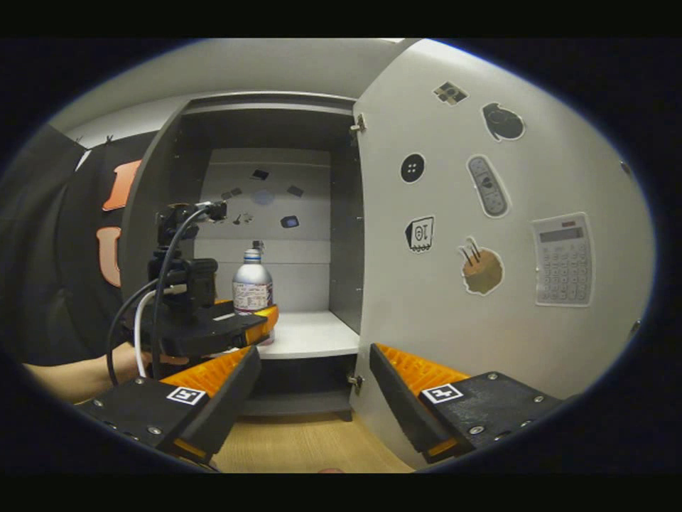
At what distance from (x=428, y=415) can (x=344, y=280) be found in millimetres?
436

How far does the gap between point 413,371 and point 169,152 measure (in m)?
0.501

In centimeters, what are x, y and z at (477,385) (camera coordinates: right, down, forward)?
(6.1, 6.1, 6.8)

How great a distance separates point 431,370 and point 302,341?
316 millimetres

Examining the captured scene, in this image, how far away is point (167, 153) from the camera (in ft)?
0.927

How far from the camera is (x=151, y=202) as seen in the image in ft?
0.884

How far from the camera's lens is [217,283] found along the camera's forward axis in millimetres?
536

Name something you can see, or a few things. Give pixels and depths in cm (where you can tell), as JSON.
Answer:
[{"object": "white cabinet door", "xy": [496, 234], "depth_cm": 13.4}, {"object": "bottle", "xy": [252, 285]}, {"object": "light wooden tabletop", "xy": [298, 447]}]

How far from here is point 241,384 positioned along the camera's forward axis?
0.095 metres

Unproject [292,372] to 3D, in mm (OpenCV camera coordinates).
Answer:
(-128, 371, 547)

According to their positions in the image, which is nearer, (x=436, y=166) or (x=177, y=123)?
(x=436, y=166)

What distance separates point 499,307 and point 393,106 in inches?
11.87

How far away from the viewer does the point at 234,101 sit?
0.358 metres

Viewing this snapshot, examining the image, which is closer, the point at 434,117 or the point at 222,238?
the point at 434,117

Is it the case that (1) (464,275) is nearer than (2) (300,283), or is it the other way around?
(1) (464,275)

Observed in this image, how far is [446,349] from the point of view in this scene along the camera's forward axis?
17.6 cm

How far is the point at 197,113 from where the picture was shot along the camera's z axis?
326 millimetres

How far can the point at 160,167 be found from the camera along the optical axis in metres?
0.272
